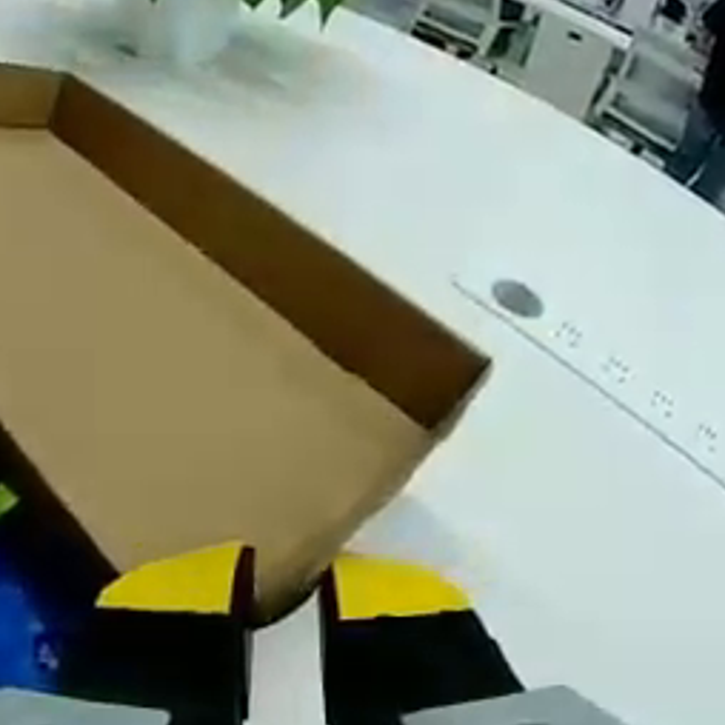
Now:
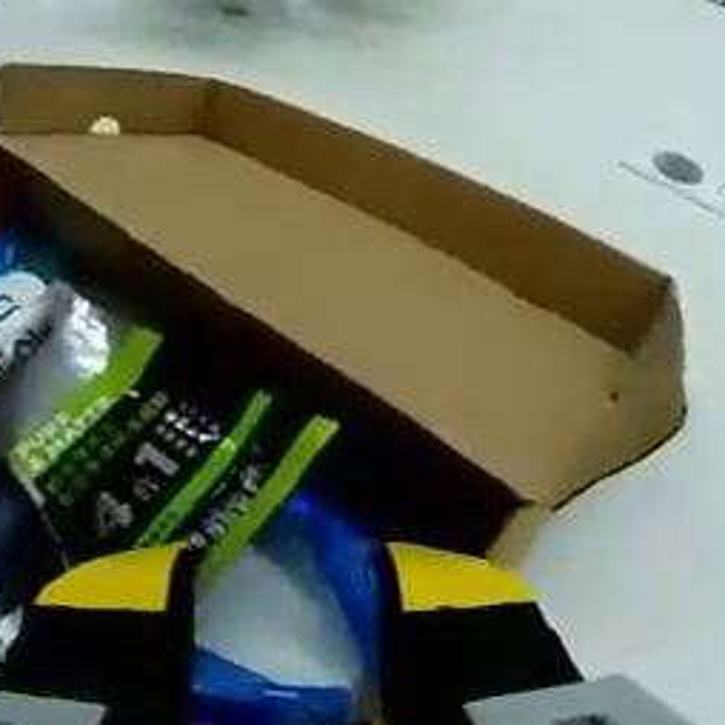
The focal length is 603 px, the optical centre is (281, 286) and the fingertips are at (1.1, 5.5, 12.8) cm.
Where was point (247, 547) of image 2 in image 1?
out of view
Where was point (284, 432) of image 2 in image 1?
out of view
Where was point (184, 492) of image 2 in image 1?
out of view
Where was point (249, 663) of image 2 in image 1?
out of view
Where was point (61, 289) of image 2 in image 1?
out of view
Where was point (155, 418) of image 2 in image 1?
out of view
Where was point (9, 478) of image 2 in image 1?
out of view
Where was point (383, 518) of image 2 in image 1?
[61, 587]
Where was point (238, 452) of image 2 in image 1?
out of view
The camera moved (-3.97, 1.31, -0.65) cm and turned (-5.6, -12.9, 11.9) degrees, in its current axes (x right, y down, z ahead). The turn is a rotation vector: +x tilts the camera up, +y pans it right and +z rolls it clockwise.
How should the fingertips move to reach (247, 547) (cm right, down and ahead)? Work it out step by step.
Same point in image 1: out of view, so can't triangulate
Depth by eye: about 16.9 cm
Right of the camera: about -1.0 cm
Down from the camera: about 7.8 cm
Offset = (right, down, depth) - fingertips = (-1.0, 7.8, 16.9) - (1.1, 5.5, 12.8) = (-2.1, 2.3, 4.1) cm
Between the fingers? no
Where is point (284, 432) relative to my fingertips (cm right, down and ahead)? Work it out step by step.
Same point in image 1: out of view, so can't triangulate
Depth by eye: about 16.9 cm
Right of the camera = (x - centre x) * depth / focal length = (284 - 281) * 16.9 / 603 = 0.1 cm
Down from the camera = (y - centre y) * depth / focal length = (432 - 286) * 16.9 / 603 = 4.1 cm
Offset = (right, down, depth) - fingertips = (0.1, 4.1, 16.9) - (1.1, 5.5, 12.8) = (-1.0, -1.4, 4.1) cm
Between the fingers? no
